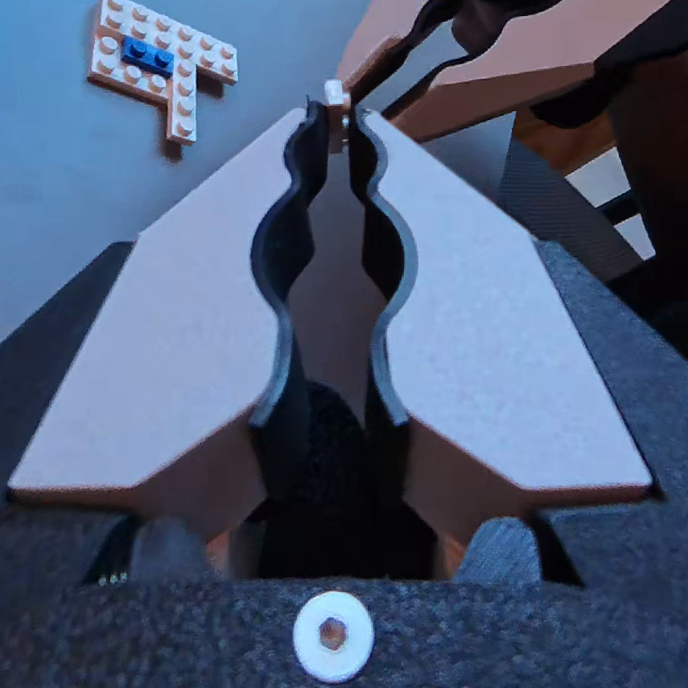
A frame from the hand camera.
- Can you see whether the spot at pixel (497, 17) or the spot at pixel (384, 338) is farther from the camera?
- the spot at pixel (497, 17)
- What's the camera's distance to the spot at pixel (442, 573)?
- about 0.186 meters
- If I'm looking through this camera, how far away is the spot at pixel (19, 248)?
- about 0.151 meters
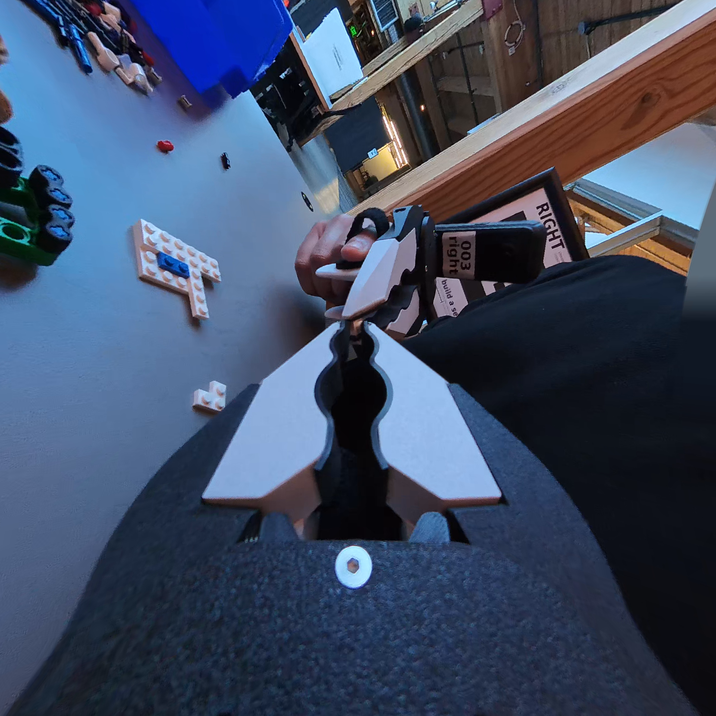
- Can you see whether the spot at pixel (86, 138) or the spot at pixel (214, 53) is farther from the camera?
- the spot at pixel (214, 53)
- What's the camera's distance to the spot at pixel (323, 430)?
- about 0.080 meters
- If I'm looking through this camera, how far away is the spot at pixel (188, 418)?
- about 0.138 meters
